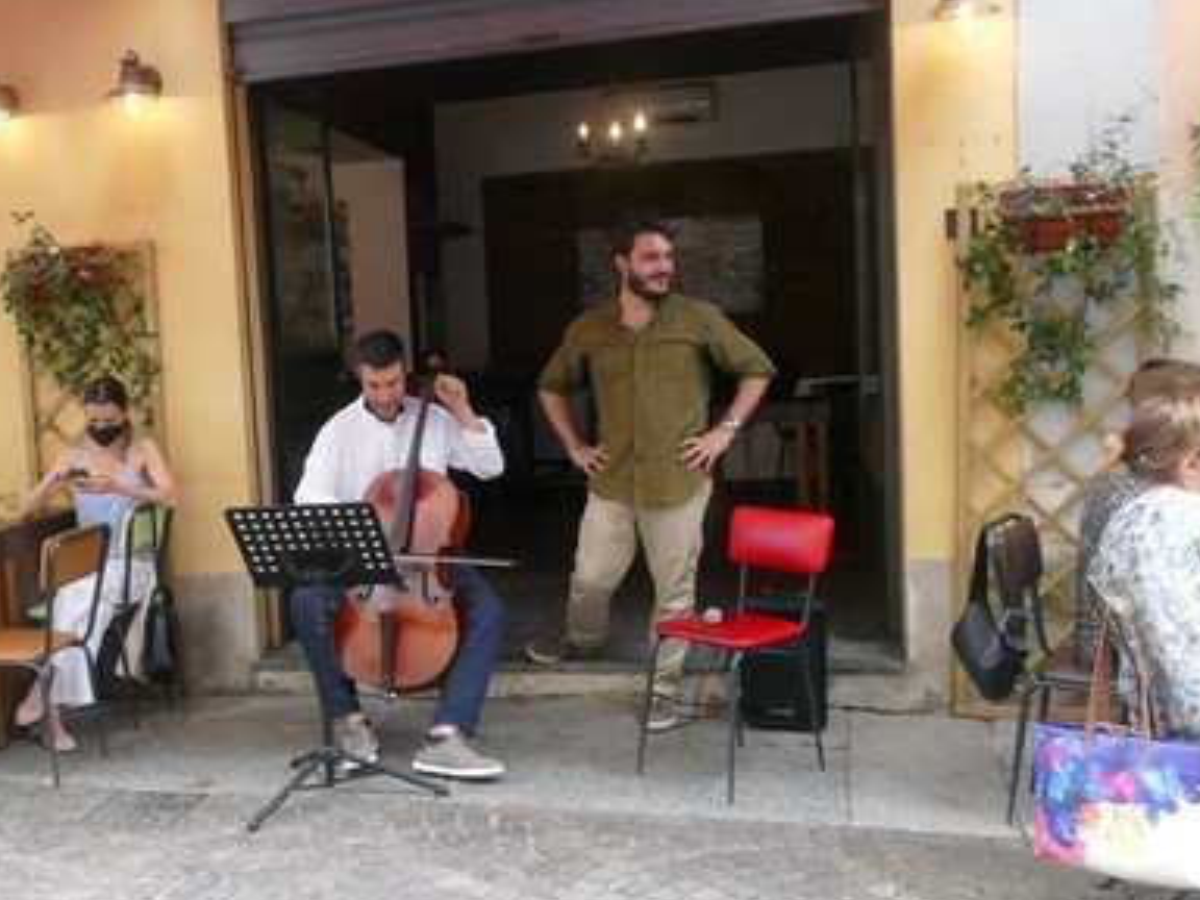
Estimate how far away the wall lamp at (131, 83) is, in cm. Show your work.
Opposite edges: (135, 50), (118, 104)
Real size ≈ 23.5 cm
Size in pixels = √((135 − 118)² + (104 − 50)²) = 57 px
Focal length ≈ 1500 px
Depth = focal length × real size / size in pixels = 1500 × 23.5 / 57 = 618.4 cm
